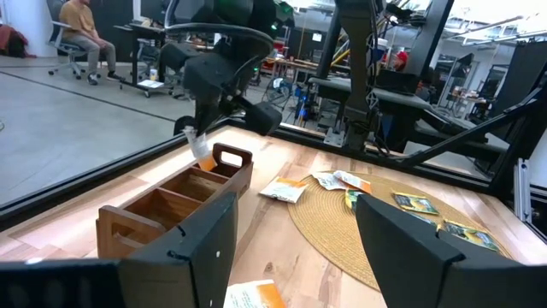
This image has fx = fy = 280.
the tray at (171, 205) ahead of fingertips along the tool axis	22.7 centimeters
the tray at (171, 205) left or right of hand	left
